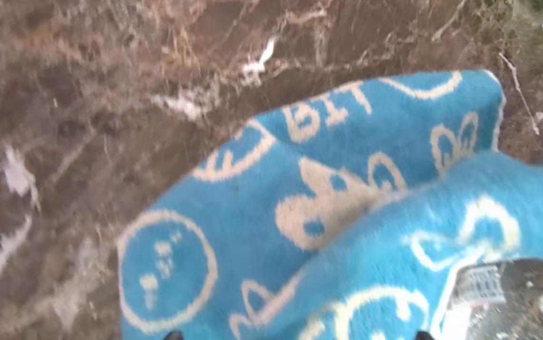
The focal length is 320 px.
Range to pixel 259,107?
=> approximately 18.0 centimetres
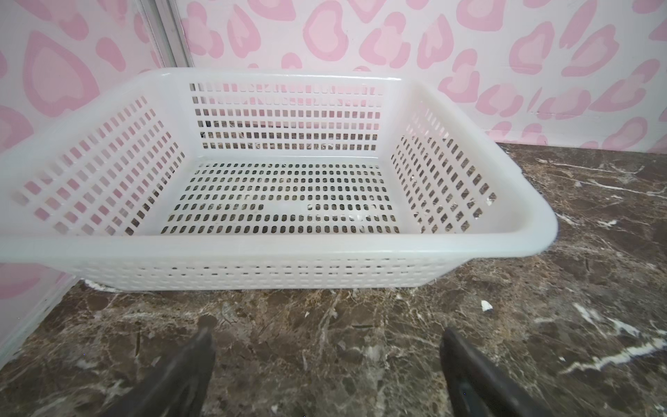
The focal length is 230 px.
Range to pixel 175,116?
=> approximately 30.1 centimetres
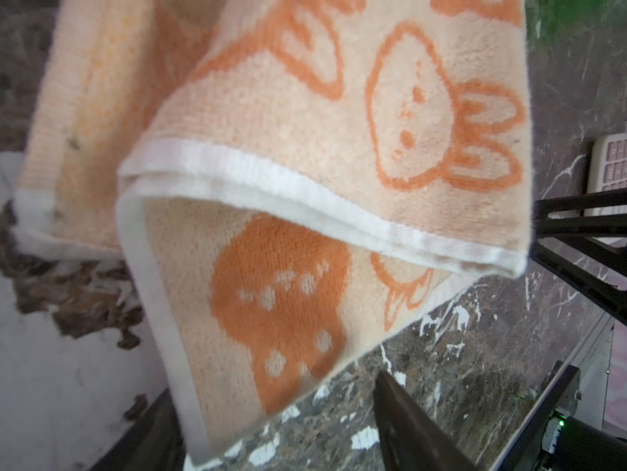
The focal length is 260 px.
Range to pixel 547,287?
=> approximately 31.0 centimetres
